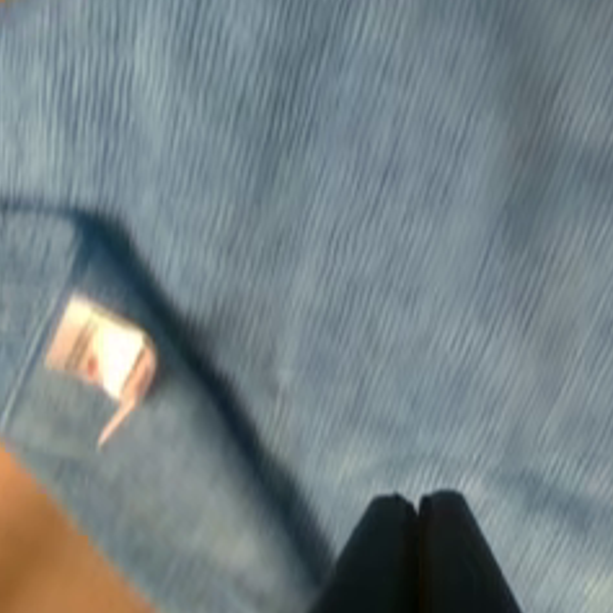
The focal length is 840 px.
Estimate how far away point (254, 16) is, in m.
0.194
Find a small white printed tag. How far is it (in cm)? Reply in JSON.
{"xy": [99, 350], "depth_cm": 22.8}
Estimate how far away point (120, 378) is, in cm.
23.0
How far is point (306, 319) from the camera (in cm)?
21.6
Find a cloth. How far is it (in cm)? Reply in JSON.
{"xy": [588, 169], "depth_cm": 19.5}
